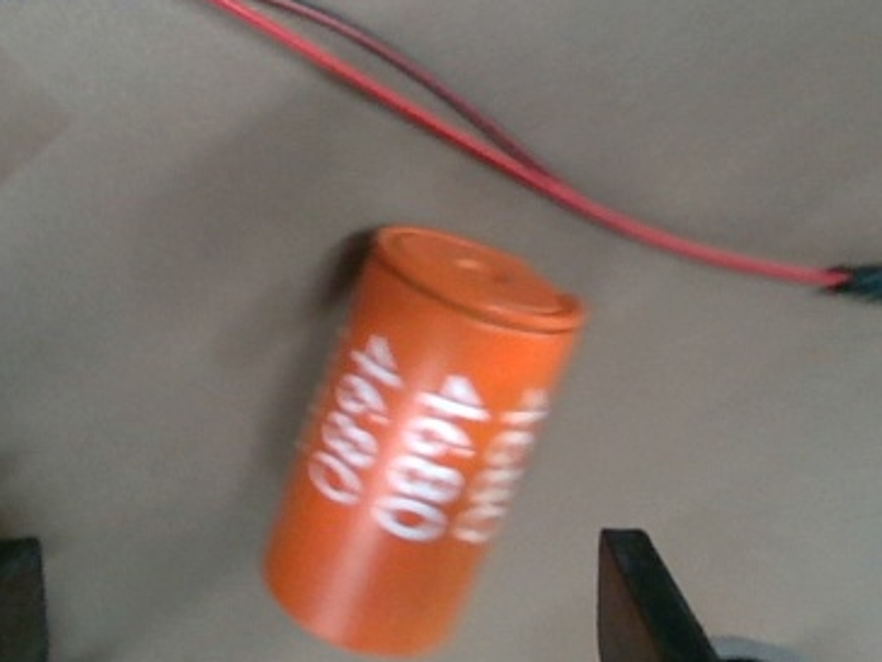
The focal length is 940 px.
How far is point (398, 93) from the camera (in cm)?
20.3
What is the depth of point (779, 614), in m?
0.262
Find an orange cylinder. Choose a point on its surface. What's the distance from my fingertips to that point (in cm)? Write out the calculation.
Where the fingertips would meet: pixel (326, 555), depth ≈ 16.4 cm
Orange cylinder: pixel (427, 442), depth ≈ 18.1 cm
Ahead = object depth - fingertip depth = 18.1 - 16.4 = 1.7 cm
Right of the fingertips ≈ 1.8 cm
Down from the fingertips ≈ -1.6 cm
Straight-line distance = √(ahead² + right² + down²) = √(1.7² + 1.8² + (-1.6)²) = 2.9 cm
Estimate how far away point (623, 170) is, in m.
0.217
